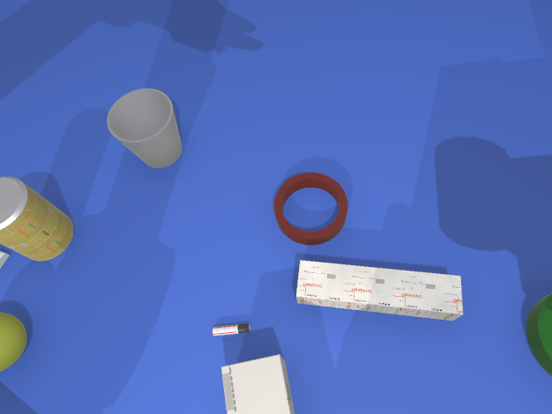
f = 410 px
### Do you think the cup @ column 144, row 122 or the can @ column 27, row 220 is closer to the camera?
the can

### does the camera sit more than 300 mm from the box @ column 380, row 290
Return a boolean.
true

### Find the difference in distance from the camera, point column 69, row 232 versus point column 378, row 281. No need to be exact.
approximately 92 mm

